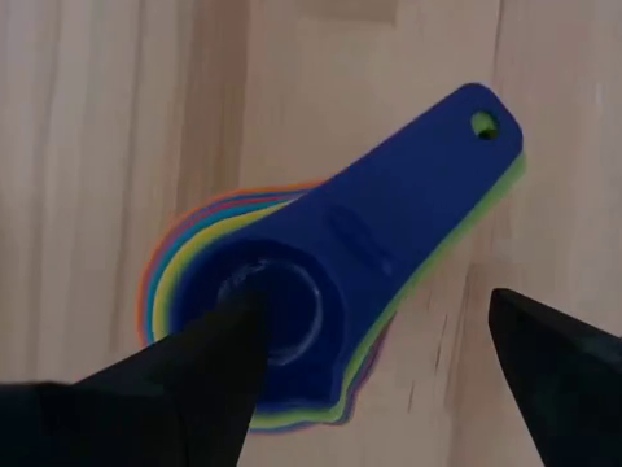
* **the dark blue cup seen at column 376, row 221 distance along gripper axis:** 21 millimeters
* **the dark blue cup seen at column 376, row 221 sideways correction:** left by 3 millimeters
* **gripper-frame vertical shift to the dark blue cup seen at column 376, row 221:** up by 18 millimeters
